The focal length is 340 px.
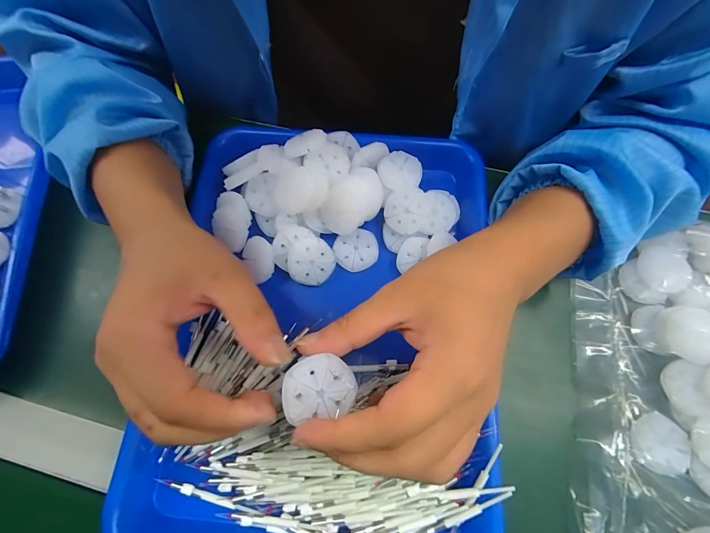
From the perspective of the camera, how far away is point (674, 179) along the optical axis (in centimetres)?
23.1

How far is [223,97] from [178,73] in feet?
0.131

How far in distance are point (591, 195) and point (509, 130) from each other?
0.106m

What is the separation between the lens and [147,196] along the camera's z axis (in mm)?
230

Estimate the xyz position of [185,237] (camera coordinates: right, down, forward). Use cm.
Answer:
(-10.0, -1.7, 20.3)

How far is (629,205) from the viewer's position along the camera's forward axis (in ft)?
0.728

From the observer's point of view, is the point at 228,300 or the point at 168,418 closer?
the point at 168,418

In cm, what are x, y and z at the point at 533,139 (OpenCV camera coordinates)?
(15.4, -11.0, 29.5)

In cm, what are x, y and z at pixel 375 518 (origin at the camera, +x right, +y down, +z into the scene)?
(1.3, 15.7, 21.4)

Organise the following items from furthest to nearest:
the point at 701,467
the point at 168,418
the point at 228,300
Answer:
1. the point at 701,467
2. the point at 228,300
3. the point at 168,418

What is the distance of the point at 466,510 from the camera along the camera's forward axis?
0.707 ft

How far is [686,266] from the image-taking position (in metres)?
0.279

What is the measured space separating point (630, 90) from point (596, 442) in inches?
9.65

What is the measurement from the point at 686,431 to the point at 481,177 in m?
0.238

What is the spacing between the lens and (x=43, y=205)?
12.55 inches

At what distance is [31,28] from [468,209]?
36.4 cm

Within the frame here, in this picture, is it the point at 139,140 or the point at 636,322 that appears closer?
the point at 139,140

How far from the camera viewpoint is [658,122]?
24.0 centimetres

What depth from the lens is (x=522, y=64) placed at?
9.38 inches

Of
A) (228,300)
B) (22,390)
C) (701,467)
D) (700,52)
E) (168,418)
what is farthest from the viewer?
(22,390)

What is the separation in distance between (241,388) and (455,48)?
1.104ft

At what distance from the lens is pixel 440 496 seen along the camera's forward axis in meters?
0.214

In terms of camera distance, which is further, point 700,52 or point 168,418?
point 700,52
